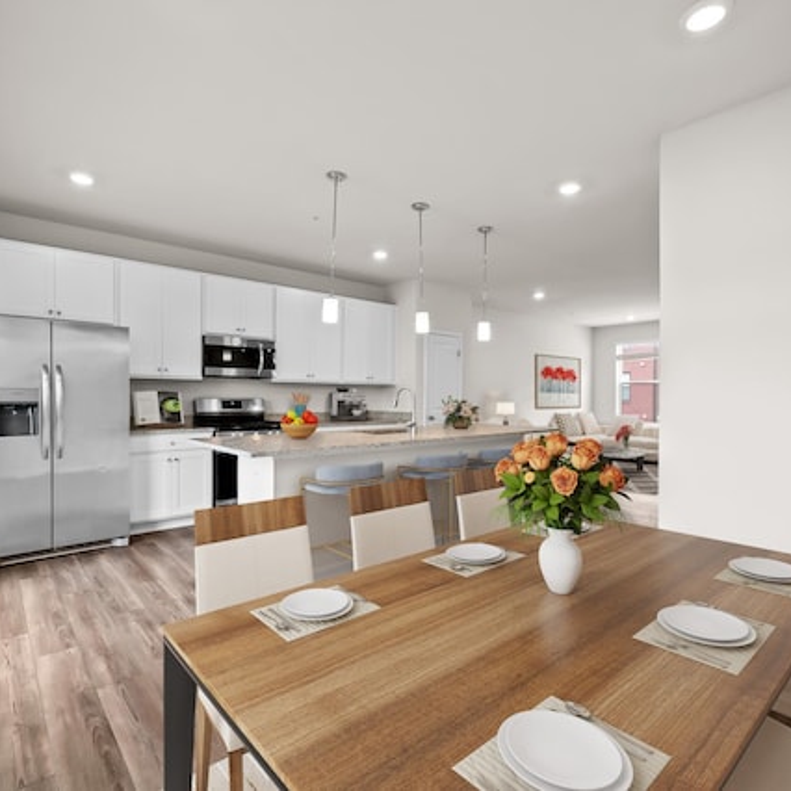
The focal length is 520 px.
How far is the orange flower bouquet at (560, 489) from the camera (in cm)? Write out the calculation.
Endpoints: (496, 480), (627, 480)
Actual span ≈ 34.8 cm
Span in pixels = 627 − 496 = 131 px
Depth = focal length × actual span / span in pixels = 520 × 34.8 / 131 = 138.1 cm
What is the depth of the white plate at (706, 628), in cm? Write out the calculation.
Endpoints: (657, 613), (756, 638)
Actual span ≈ 23.2 cm
Span in pixels = √((756 − 657)² + (638 − 613)²) = 102 px
Depth = focal length × actual span / span in pixels = 520 × 23.2 / 102 = 118.3 cm
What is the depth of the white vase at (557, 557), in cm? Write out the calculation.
Endpoints: (560, 529), (560, 595)
Actual span ≈ 17.5 cm
Span in pixels = 595 − 529 = 66 px
Depth = focal length × actual span / span in pixels = 520 × 17.5 / 66 = 137.9 cm
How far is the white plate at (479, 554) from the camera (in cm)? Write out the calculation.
Endpoints: (443, 554), (506, 554)
Actual span ≈ 20.2 cm
Span in pixels = 506 − 443 = 63 px
Depth = focal length × actual span / span in pixels = 520 × 20.2 / 63 = 166.7 cm
